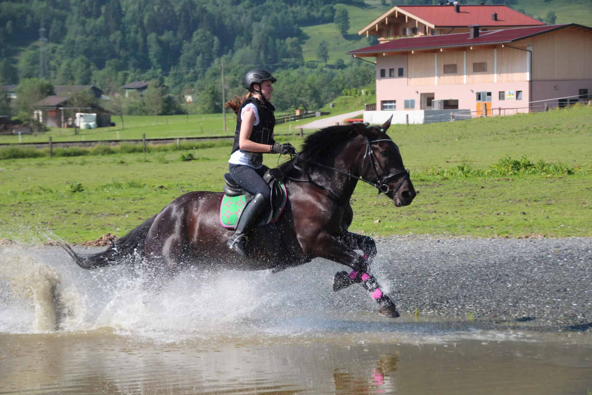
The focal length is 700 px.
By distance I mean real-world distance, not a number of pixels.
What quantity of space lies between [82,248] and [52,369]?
20.3 ft

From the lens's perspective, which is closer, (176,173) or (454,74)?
(176,173)

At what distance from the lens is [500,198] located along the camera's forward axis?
54.1 ft

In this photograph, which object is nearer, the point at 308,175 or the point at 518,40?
the point at 308,175

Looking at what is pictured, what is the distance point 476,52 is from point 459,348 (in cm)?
5654

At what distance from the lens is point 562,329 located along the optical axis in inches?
292

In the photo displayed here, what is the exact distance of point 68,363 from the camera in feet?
23.0

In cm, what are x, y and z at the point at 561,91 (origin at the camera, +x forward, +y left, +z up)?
(5689, -2163, 860)

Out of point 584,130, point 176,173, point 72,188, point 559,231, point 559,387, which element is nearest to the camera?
point 559,387

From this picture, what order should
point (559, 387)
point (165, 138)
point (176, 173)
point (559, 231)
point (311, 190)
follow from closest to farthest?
point (559, 387)
point (311, 190)
point (559, 231)
point (176, 173)
point (165, 138)

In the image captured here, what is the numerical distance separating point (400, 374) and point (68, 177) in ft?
76.0

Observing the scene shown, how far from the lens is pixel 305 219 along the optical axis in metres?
7.85

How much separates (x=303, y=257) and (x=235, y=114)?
1916mm

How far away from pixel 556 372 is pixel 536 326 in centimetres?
139

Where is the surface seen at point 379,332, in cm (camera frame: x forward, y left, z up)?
(768, -92, -148)

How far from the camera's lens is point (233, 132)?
219 ft

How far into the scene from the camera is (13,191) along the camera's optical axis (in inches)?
840

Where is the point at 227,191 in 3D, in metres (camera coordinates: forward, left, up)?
(8.13, 0.80, 0.07)

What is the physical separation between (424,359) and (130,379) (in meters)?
2.79

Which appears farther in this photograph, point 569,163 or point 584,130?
point 584,130

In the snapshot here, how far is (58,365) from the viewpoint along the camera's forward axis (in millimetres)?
6960

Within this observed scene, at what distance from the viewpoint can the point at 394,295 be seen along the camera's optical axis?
29.4 feet

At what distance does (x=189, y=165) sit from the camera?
3092 cm
